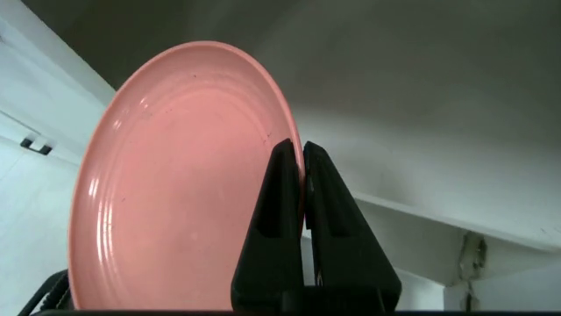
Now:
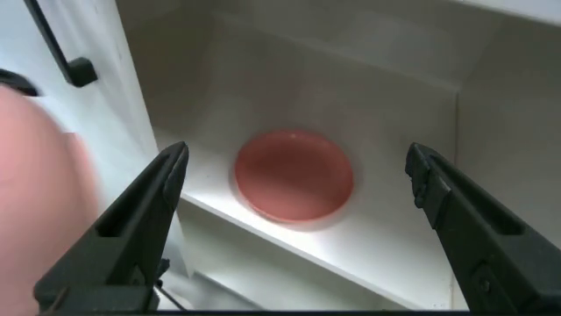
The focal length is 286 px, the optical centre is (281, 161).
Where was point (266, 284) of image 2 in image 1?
hidden
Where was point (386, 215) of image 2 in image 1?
[436, 118]
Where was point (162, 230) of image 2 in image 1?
on the gripper
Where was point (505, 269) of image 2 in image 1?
on the gripper
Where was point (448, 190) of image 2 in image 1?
on the gripper
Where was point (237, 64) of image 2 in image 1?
out of view
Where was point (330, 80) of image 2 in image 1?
out of view
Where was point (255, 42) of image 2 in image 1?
out of view
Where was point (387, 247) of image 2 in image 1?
[442, 164]
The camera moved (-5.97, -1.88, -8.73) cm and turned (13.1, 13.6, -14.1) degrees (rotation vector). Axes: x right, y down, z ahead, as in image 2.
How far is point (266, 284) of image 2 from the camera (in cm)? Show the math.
Match in image 1: hidden, so can't triangulate
Estimated depth ≈ 54.8 cm
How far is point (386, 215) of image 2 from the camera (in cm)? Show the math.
Match in image 1: (436, 118)
Lens distortion: small
Corrected for the turn = (436, 118) rotated by (-13.1, -13.6, 14.1) degrees = (355, 212)
Shift in x = 355 - 386 = -31 px
Pixels from centre = 355 - 281 = 74 px
Depth = (focal length × move right - pixels from centre × move ahead) / shift = (286 × (-5.97) - 74 × (-8.73)) / (-31) = (-1707.42 - (-646.02)) / (-31) = -1061.4 / (-31) = 34.2 cm
